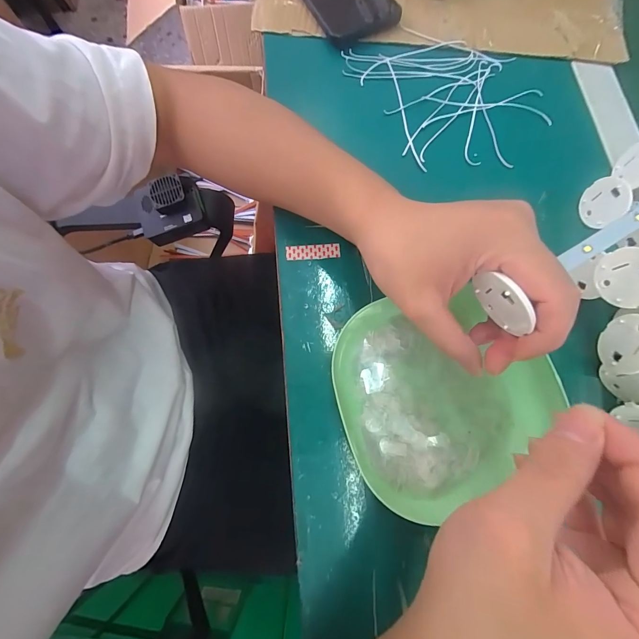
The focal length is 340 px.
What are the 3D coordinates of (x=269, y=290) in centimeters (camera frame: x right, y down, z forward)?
(-7.5, -4.7, 50.5)

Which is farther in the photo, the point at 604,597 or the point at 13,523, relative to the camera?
the point at 13,523

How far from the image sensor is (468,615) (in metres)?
0.14

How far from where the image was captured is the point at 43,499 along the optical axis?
0.28m

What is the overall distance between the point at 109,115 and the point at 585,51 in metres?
0.44

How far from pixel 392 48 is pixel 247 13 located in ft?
2.53

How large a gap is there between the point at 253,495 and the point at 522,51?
0.64 meters

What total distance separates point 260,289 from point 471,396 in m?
0.34

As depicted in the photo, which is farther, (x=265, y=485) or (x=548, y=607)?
(x=265, y=485)

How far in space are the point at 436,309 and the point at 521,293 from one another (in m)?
0.04

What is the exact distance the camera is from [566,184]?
0.39 m

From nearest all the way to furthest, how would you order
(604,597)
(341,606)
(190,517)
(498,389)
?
(604,597) < (341,606) < (498,389) < (190,517)

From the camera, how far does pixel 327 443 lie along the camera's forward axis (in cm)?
24.7

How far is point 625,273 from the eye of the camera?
220 mm

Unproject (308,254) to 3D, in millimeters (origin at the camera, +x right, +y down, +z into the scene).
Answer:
(-9, -55, 275)

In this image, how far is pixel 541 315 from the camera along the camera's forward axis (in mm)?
154

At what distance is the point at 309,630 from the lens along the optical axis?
0.726 feet

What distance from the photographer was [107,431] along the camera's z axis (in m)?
0.34

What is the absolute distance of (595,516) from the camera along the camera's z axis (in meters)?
0.16

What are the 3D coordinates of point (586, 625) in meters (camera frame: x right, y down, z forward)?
(0.083, 0.094, 0.114)

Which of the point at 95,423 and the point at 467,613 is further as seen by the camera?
the point at 95,423

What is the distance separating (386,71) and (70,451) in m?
0.46

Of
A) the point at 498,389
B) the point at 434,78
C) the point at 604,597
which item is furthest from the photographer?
the point at 434,78
